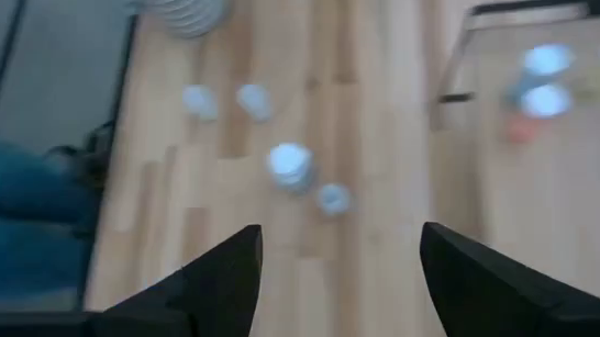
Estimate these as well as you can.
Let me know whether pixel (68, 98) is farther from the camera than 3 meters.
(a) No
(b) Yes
a

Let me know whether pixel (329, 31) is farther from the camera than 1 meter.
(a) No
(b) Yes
a

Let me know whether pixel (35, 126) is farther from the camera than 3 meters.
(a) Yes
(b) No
b

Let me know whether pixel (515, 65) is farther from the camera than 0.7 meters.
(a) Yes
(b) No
b

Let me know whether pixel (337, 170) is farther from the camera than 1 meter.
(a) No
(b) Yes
a

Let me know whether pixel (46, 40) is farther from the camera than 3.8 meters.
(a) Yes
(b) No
b

